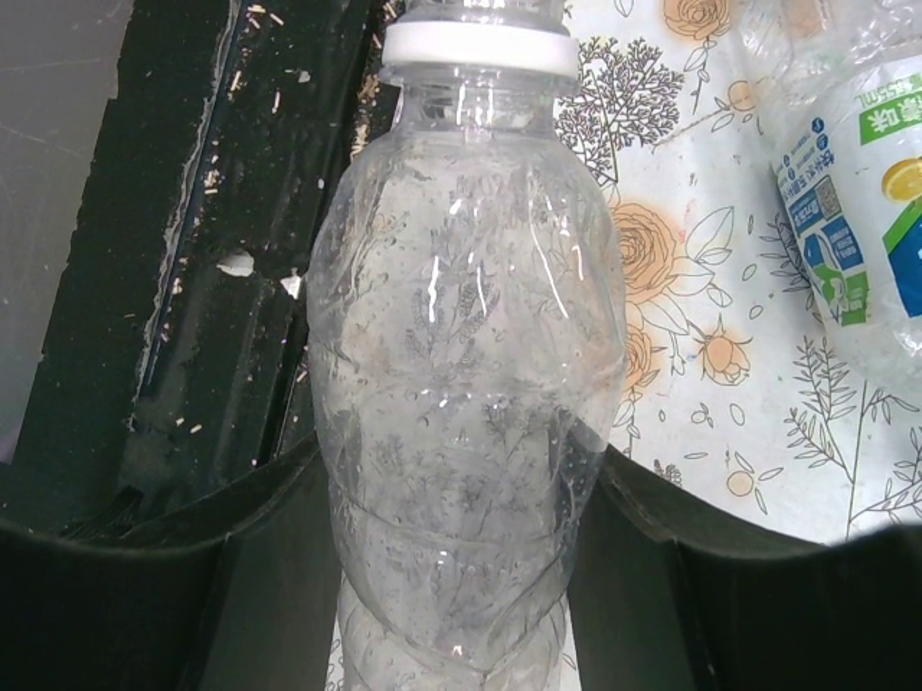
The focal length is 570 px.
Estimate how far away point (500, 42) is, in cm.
7.3
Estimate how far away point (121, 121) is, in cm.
26.6
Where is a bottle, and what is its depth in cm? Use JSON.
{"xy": [466, 281], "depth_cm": 7.8}
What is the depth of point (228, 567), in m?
0.066
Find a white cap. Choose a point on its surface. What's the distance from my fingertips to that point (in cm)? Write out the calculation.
Where the fingertips would meet: pixel (456, 424), depth ≈ 14.9 cm
White cap: pixel (500, 46), depth ≈ 7.3 cm
Ahead = object depth - fingertip depth = 7.3 - 14.9 = -7.6 cm
Right of the fingertips ≈ 0.6 cm
Down from the fingertips ≈ -5.9 cm
Distance = √(ahead² + right² + down²) = √((-7.6)² + 0.6² + (-5.9)²) = 9.6 cm
